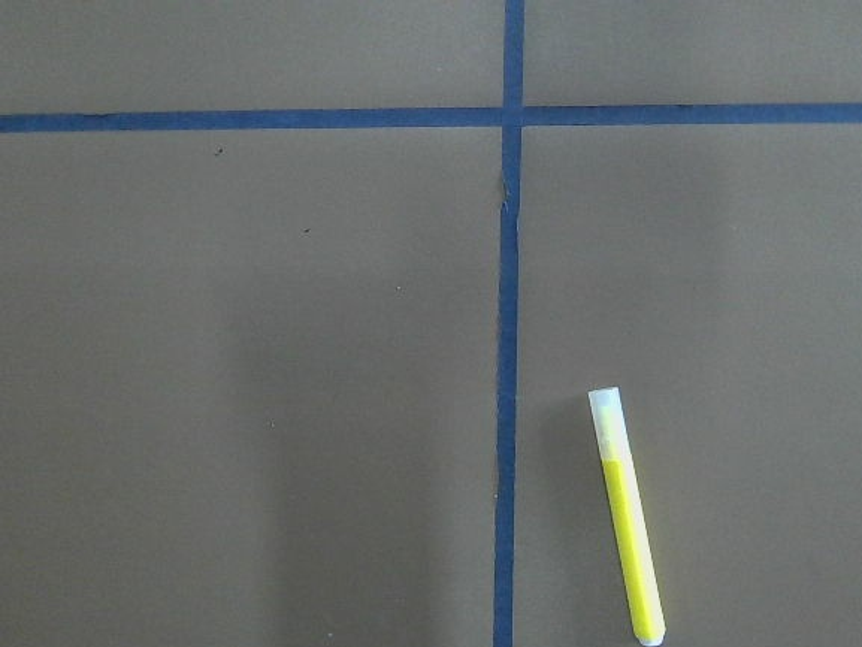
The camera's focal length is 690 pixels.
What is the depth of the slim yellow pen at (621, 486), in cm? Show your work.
True size ≈ 13.0 cm
Edge pixels: (602, 388), (652, 645)
Apparent size = √((652 - 602)² + (645 - 388)²) = 262 px
Depth = focal length × true size / apparent size = 690 × 13.0 / 262 = 34.2 cm
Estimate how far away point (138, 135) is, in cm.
37.8
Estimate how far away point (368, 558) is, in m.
0.369
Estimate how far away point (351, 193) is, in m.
0.370
